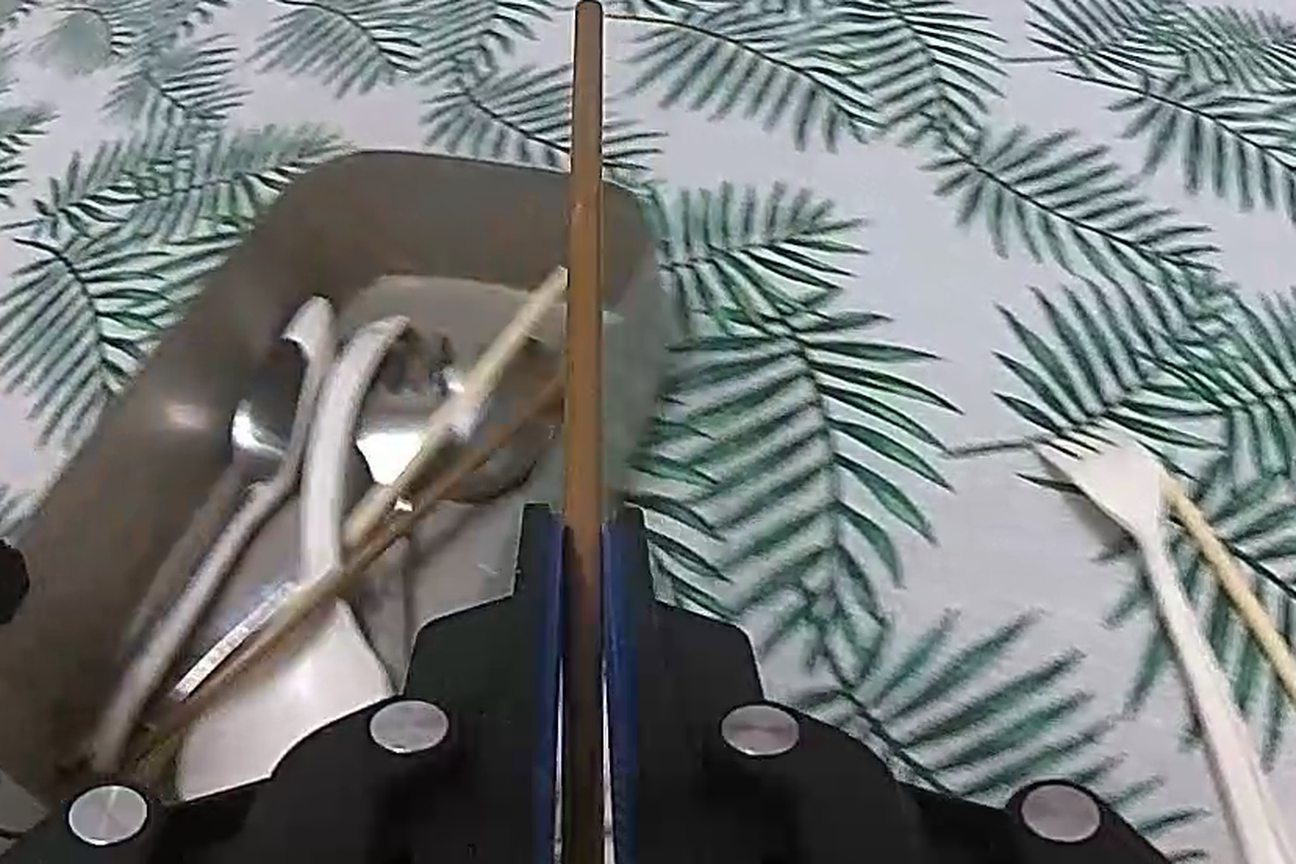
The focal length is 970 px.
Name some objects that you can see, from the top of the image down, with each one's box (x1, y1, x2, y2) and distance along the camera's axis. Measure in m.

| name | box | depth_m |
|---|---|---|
| silver metal spoon | [91, 300, 333, 767] | 0.271 |
| silver metal spoon | [356, 330, 557, 505] | 0.280 |

